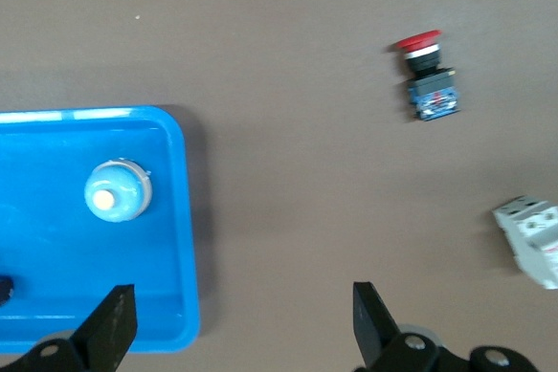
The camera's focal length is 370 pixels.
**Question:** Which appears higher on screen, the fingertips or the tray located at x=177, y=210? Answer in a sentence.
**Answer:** The tray located at x=177, y=210 is higher in the frame.

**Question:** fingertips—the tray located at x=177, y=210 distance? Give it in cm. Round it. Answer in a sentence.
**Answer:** The separation between the fingertips and the tray located at x=177, y=210 measures 22 centimetres.

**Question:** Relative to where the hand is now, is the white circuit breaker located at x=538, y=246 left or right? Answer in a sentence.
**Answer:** The side of the gripper that the white circuit breaker located at x=538, y=246 is on is the right.

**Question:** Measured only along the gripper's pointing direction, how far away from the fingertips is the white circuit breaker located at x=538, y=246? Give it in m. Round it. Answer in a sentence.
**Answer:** The fingertips would come level with the white circuit breaker located at x=538, y=246 after a forward move of 0.15 metres.

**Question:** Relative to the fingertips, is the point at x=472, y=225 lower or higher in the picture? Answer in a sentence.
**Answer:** In the picture, the point at x=472, y=225 appears higher than the fingertips.

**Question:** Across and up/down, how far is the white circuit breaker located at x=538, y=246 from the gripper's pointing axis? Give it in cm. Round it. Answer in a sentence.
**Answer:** To line the gripper up with the white circuit breaker located at x=538, y=246 in its own frame, it should move 25 centimetres right and 4 centimetres down.

